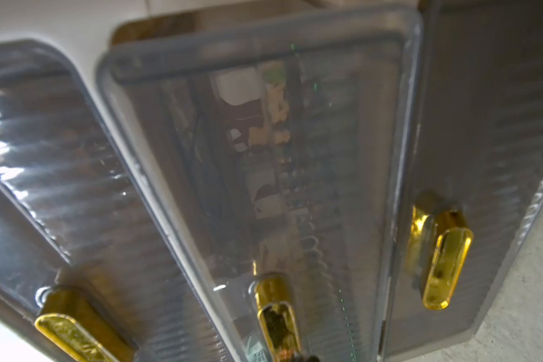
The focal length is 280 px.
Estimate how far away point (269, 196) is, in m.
0.080
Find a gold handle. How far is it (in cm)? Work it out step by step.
Location: (68, 321)
Opposite edges: (70, 355), (101, 317)
Size in the image = sqrt((101 - 70)**2 + (355 - 317)**2) = 49 px
Physical size ~ 1.7 cm
Depth = focal length * physical size / size in the image = 280 * 1.7 / 49 = 9.7 cm
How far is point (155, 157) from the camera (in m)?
0.069
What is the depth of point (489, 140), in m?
0.083
